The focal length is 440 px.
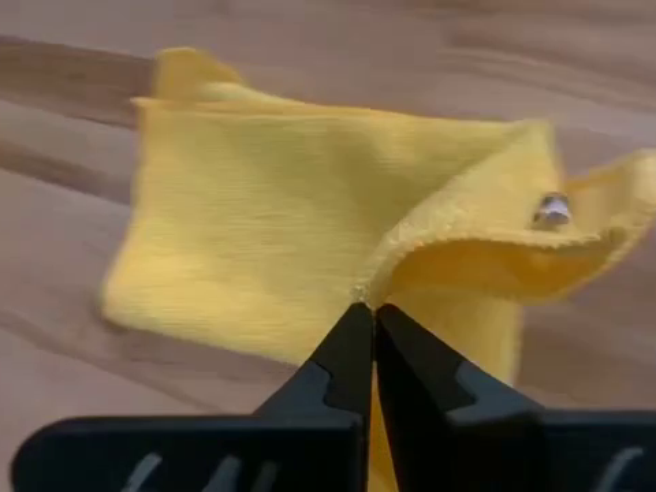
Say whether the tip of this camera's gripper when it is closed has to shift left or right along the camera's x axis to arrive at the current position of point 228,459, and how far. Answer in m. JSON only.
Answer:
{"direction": "left", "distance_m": 0.020}

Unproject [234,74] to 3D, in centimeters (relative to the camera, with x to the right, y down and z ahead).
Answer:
(-5.1, -9.4, 24.4)

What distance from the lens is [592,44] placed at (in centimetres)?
19.1

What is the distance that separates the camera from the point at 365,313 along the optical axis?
9.8 cm

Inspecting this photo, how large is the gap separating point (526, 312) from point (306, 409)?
0.524 feet

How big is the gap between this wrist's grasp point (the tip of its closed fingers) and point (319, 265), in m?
0.105

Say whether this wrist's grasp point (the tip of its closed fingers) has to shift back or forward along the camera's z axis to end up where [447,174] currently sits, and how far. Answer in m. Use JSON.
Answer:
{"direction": "forward", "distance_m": 0.078}

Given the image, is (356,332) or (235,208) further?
(235,208)

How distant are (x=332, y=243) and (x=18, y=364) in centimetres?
22.1

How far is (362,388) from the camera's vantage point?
0.065m

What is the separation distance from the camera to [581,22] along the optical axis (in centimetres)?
19.3

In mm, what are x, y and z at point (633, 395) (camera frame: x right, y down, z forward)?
(125, 61, 177)

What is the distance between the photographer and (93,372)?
0.259 meters

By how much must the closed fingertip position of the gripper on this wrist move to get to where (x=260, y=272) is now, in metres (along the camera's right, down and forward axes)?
(-0.046, -0.006, 0.112)

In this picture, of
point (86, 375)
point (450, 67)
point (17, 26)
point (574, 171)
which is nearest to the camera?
point (574, 171)

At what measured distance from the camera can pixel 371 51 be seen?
0.729 feet

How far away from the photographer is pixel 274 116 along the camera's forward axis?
0.705 feet

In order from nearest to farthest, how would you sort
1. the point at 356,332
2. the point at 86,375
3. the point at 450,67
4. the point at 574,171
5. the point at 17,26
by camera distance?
the point at 356,332, the point at 574,171, the point at 450,67, the point at 86,375, the point at 17,26

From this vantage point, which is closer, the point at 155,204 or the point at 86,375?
the point at 155,204

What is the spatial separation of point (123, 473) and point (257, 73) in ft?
0.770

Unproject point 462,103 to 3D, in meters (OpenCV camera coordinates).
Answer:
(0.063, -0.067, 0.207)

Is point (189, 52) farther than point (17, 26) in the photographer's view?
No

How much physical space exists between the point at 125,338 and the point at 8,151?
6.10 inches

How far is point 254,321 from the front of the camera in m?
0.219

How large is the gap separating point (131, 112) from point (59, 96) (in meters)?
0.060

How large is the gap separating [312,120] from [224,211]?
0.212 feet

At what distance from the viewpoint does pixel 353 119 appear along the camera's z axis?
200mm
